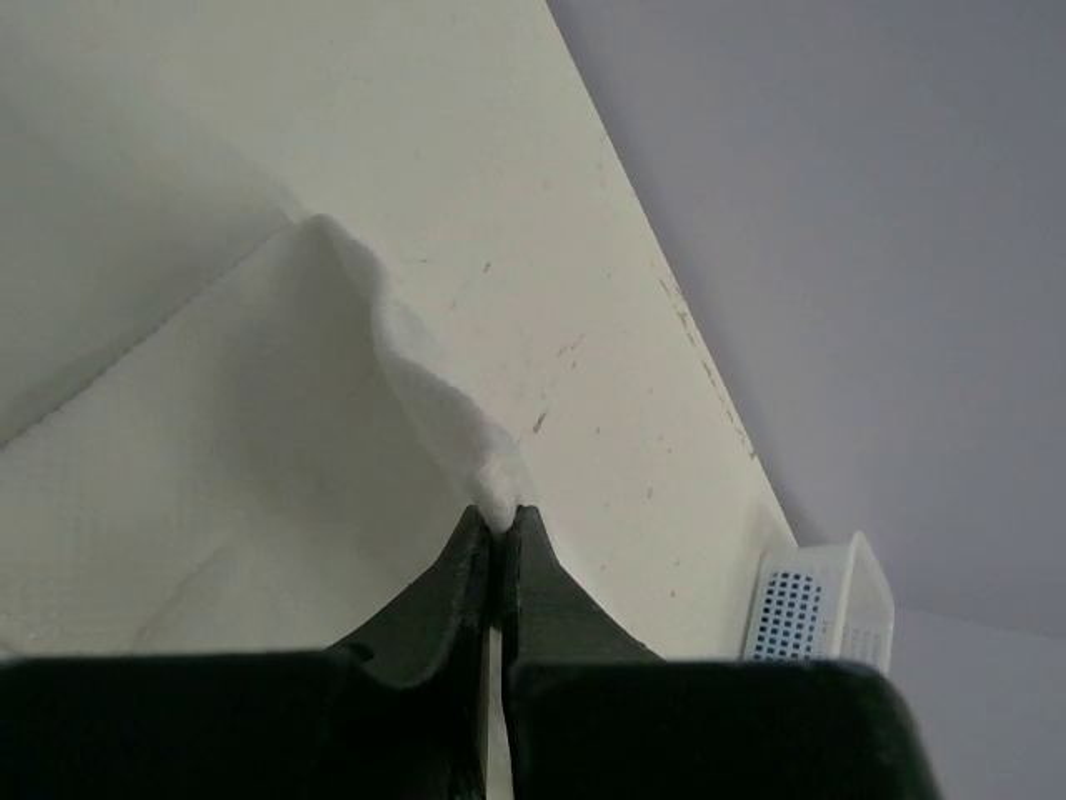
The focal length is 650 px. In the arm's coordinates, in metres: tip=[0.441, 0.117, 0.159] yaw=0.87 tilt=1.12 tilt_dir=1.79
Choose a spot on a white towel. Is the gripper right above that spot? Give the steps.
White towel: pixel (268, 467)
Going straight down, the gripper lands at: (203, 458)
Gap right in the picture: about 0.026 m
Gap up in the picture: about -0.006 m
Picture right, in the arm's axes = (cos(yaw), sin(yaw)) = (cos(0.87), sin(0.87)) = (0.645, 0.764)
Picture up, in the arm's axes = (-sin(yaw), cos(yaw)) = (-0.764, 0.645)
Move = gap right * picture right + gap up * picture up = 0.026 * (0.645, 0.764) + (-0.006) * (-0.764, 0.645) = (0.021, 0.016) m
Goal = tip + move = (0.441, 0.117) + (0.021, 0.016) = (0.462, 0.133) m
Distance to move = sqrt(0.021^2 + 0.016^2) = 0.026 m
Lined up (within 0.02 m)? 0.026 >= 0.02, so no
